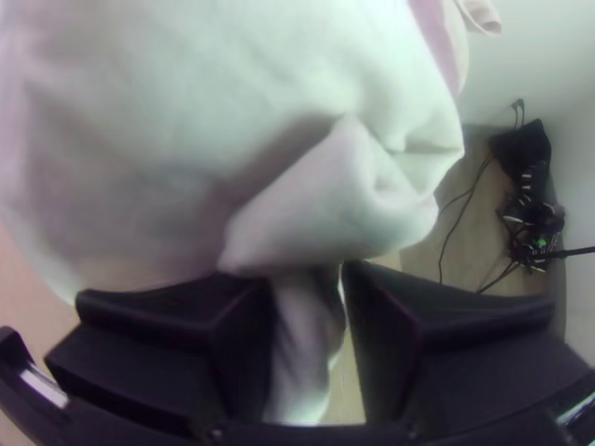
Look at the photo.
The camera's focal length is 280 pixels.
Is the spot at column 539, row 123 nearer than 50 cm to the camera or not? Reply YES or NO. NO.
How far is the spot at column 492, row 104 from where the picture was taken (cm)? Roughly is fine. 83
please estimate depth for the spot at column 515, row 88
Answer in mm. 700
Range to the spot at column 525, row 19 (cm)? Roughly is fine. 39
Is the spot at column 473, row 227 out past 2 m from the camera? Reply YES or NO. NO.
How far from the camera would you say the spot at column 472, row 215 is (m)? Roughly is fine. 1.07
